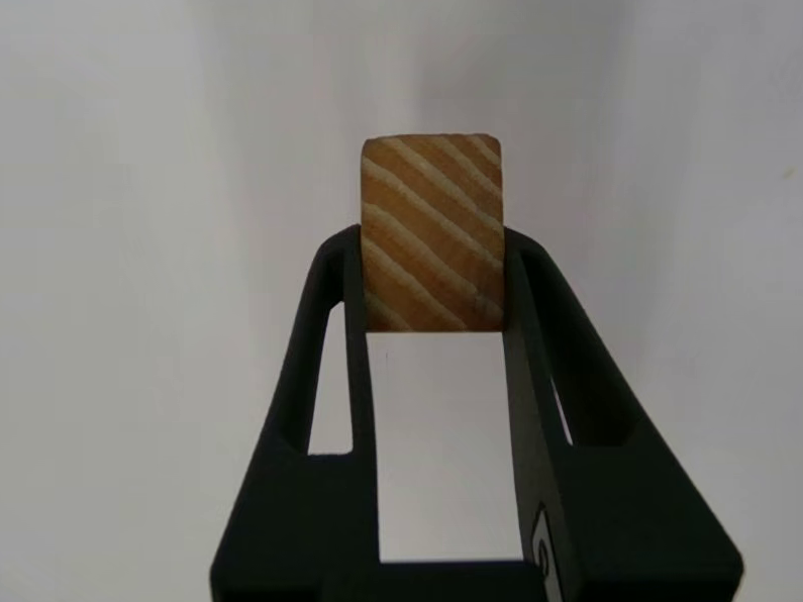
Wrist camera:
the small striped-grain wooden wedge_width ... 1.0 in
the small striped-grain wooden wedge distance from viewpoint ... 4.6 in
